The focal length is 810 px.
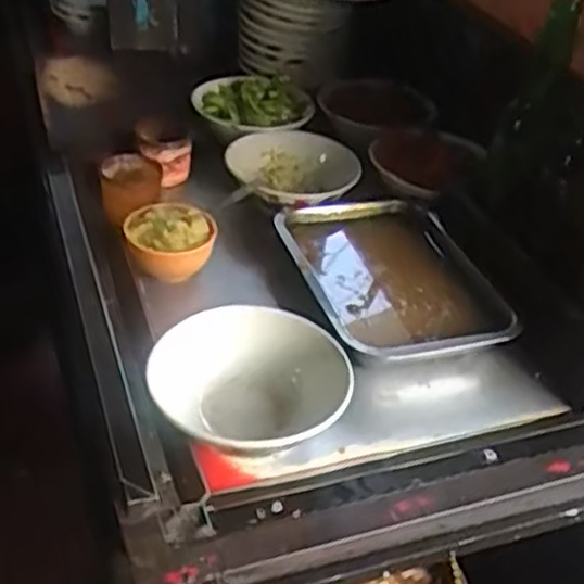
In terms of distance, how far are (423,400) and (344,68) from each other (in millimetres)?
503

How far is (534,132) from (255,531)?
0.442 meters

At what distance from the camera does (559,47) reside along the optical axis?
71.4 centimetres

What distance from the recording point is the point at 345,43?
3.379 ft

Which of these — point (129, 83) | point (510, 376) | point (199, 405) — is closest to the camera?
point (199, 405)

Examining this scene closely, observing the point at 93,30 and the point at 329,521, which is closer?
the point at 329,521

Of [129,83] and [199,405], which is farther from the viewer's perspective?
[129,83]

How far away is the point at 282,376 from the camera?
65.9 centimetres

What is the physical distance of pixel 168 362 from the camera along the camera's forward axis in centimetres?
64.1

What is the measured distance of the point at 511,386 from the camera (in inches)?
29.03

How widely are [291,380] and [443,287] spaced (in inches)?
8.72

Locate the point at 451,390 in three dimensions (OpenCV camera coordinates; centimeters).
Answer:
(14.6, 9.0, 74.2)

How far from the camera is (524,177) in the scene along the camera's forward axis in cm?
76.7

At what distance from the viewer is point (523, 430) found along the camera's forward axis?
685 mm

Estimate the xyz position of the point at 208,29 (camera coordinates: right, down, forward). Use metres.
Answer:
(-0.112, -0.355, 1.092)

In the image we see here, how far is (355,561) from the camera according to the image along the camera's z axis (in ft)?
2.297

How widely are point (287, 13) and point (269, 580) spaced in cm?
68.8

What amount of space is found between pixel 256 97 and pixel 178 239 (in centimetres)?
30.6

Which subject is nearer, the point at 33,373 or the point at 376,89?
the point at 376,89

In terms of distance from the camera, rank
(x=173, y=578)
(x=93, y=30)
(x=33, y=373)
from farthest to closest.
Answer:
(x=33, y=373), (x=93, y=30), (x=173, y=578)

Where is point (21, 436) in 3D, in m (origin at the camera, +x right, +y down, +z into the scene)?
(-0.591, 0.316, 1.775)

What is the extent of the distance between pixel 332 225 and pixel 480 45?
0.296 metres

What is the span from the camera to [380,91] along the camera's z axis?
3.406ft
